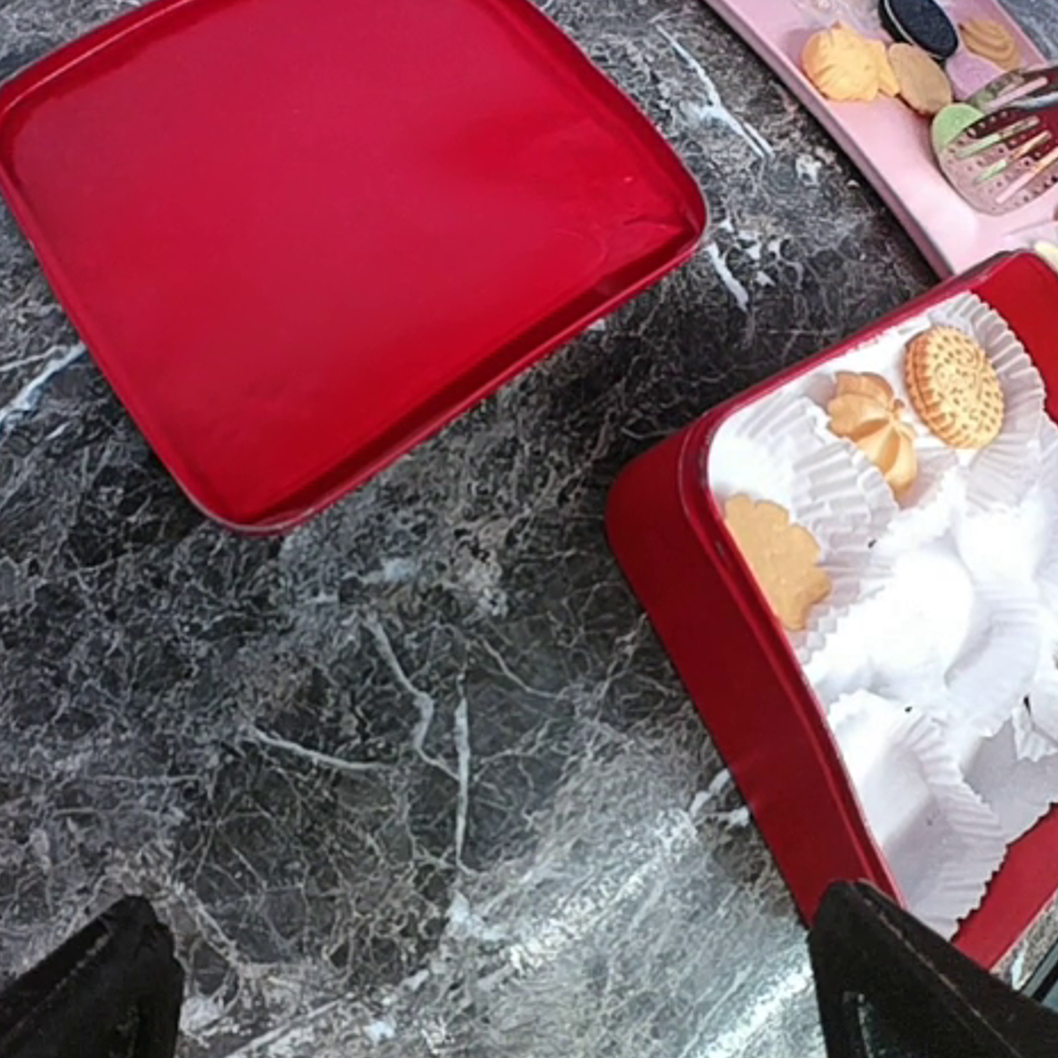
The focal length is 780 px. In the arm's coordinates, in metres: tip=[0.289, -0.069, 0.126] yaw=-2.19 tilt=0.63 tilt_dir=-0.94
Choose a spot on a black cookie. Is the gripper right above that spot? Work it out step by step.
Black cookie: pixel (913, 14)
Spot straight below the gripper: (403, 805)
Gap right in the image ≈ 0.239 m
Gap up in the image ≈ 0.330 m
Image right, in the arm's axes = (cos(yaw), sin(yaw)) = (cos(-2.19), sin(-2.19)) = (-0.580, -0.814)
Image up, in the arm's axes = (-sin(yaw), cos(yaw)) = (0.814, -0.580)
Move = gap right × image right + gap up × image up = 0.239 × (-0.580, -0.814) + 0.330 × (0.814, -0.580) = (0.130, -0.386) m
Target = tip + move = (0.289, -0.069) + (0.130, -0.386) = (0.419, -0.455) m
Distance to move = √(0.130² + (-0.386)²) = 0.407 m
Lined up (within 0.02 m)? 0.407 ≥ 0.02, so no
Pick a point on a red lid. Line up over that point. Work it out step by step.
Red lid: pixel (320, 206)
Spot straight below the gripper: (403, 805)
Gap right in the image ≈ -0.027 m
Gap up in the image ≈ 0.174 m
Image right, in the arm's axes = (cos(yaw), sin(yaw)) = (cos(-2.19), sin(-2.19)) = (-0.580, -0.814)
Image up, in the arm's axes = (-sin(yaw), cos(yaw)) = (0.814, -0.580)
Move = gap right × image right + gap up × image up = -0.027 × (-0.580, -0.814) + 0.174 × (0.814, -0.580) = (0.157, -0.079) m
Target = tip + move = (0.289, -0.069) + (0.157, -0.079) = (0.446, -0.148) m
Distance to move = √(0.157² + (-0.079)²) = 0.176 m
Already lined up (within 0.02 m)? 0.176 ≥ 0.02, so no
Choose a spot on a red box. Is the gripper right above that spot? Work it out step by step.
Red box: pixel (719, 630)
Spot straight below the gripper: (403, 805)
Gap right in the image ≈ 0.074 m
Gap up in the image ≈ 0.044 m
Image right, in the arm's axes = (cos(yaw), sin(yaw)) = (cos(-2.19), sin(-2.19)) = (-0.580, -0.814)
Image up, in the arm's axes = (-sin(yaw), cos(yaw)) = (0.814, -0.580)
Move = gap right × image right + gap up × image up = 0.074 × (-0.580, -0.814) + 0.044 × (0.814, -0.580) = (-0.007, -0.086) m
Target = tip + move = (0.289, -0.069) + (-0.007, -0.086) = (0.282, -0.155) m
Distance to move = √((-0.007)² + (-0.086)²) = 0.086 m
Lined up (within 0.02 m)? 0.086 ≥ 0.02, so no
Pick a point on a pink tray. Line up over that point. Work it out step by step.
Pink tray: pixel (888, 140)
Spot straight below the gripper: (403, 805)
Gap right in the image ≈ 0.203 m
Gap up in the image ≈ 0.246 m
Image right, in the arm's axes = (cos(yaw), sin(yaw)) = (cos(-2.19), sin(-2.19)) = (-0.580, -0.814)
Image up, in the arm's axes = (-sin(yaw), cos(yaw)) = (0.814, -0.580)
Move = gap right × image right + gap up × image up = 0.203 × (-0.580, -0.814) + 0.246 × (0.814, -0.580) = (0.083, -0.308) m
Target = tip + move = (0.289, -0.069) + (0.083, -0.308) = (0.372, -0.377) m
Distance to move = √(0.083² + (-0.308)²) = 0.319 m
Already lined up (within 0.02 m)? 0.319 ≥ 0.02, so no
